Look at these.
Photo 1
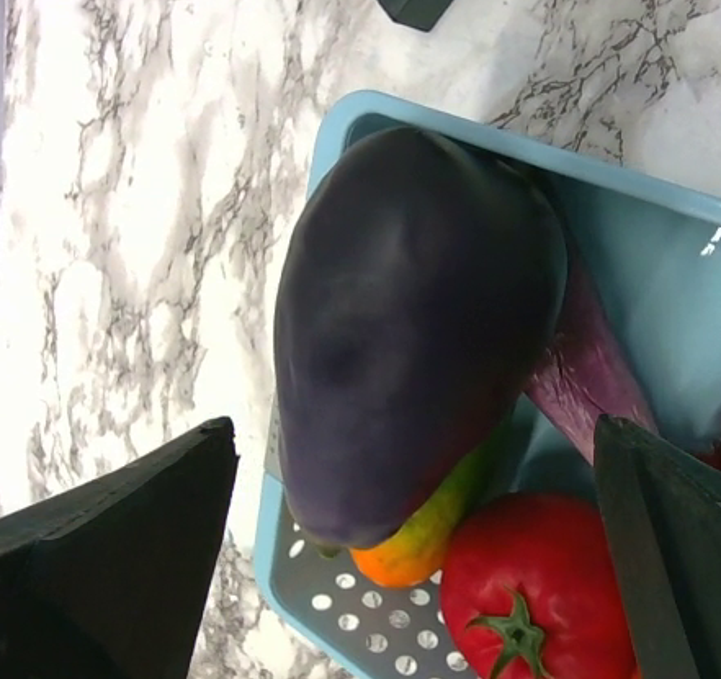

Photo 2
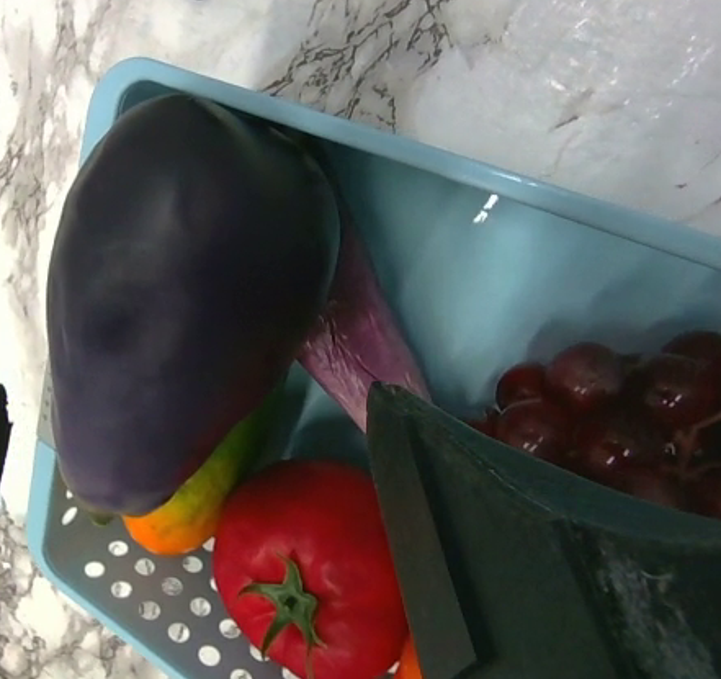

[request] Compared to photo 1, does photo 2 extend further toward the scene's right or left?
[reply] right
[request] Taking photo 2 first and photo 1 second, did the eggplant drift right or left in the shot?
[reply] right
